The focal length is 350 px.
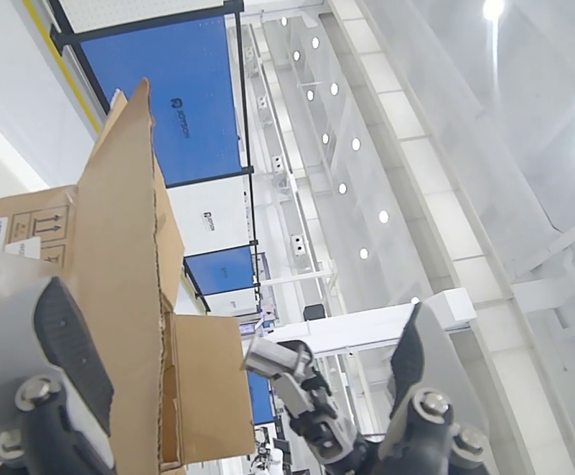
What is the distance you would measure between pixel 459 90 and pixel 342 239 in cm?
319.0

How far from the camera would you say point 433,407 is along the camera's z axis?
0.078 m

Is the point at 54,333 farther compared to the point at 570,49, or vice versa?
the point at 570,49

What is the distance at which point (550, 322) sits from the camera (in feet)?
14.991

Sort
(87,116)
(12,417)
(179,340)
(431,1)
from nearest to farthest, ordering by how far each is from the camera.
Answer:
(12,417) → (179,340) → (87,116) → (431,1)

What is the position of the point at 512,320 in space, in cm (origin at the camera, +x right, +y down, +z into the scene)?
(302.3, 113.1, 482.3)

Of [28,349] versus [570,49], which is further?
[570,49]

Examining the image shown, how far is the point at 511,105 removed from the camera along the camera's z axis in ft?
15.949

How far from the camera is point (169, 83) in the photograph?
8.299 ft

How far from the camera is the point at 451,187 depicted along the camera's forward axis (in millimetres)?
5666

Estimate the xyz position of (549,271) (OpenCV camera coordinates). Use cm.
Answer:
(325.1, 44.0, 455.4)

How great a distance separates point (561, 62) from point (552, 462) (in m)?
4.682

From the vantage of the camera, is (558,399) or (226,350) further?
(558,399)

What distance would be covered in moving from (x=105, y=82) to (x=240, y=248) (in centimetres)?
243.6

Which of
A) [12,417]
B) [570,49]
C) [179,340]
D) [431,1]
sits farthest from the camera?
[431,1]

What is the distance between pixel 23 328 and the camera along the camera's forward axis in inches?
2.96

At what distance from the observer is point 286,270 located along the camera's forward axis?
6.930m

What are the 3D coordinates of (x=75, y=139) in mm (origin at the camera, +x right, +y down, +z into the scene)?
(-1374, -648, 2155)

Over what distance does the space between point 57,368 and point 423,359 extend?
3.82 inches

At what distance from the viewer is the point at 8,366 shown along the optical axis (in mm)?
69

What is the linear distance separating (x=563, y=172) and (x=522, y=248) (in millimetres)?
1040

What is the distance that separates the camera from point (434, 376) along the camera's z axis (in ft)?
0.304

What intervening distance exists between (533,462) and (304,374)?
17.654ft
